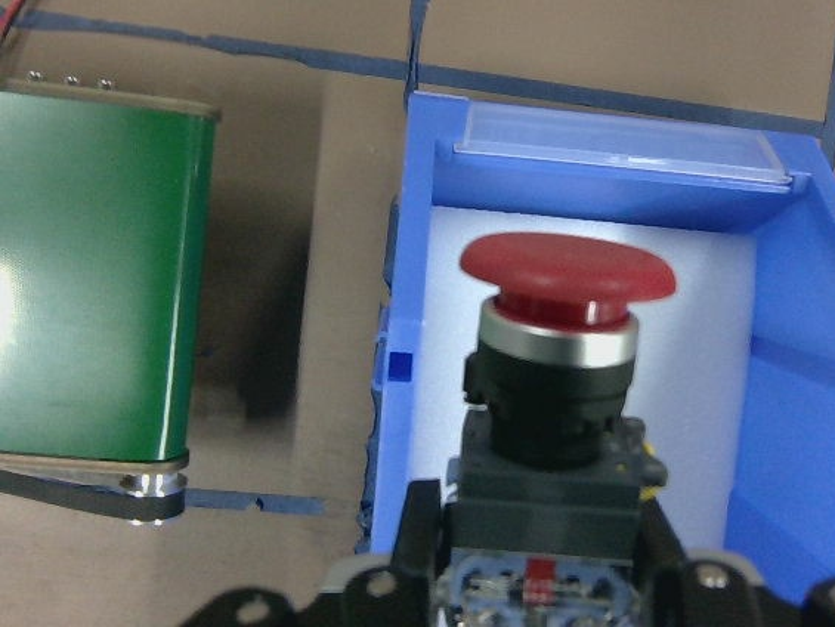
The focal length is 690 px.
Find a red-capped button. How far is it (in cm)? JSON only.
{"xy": [559, 280], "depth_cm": 12.7}
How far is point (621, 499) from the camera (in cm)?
12.9
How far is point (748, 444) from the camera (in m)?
0.356
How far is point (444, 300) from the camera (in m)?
0.343
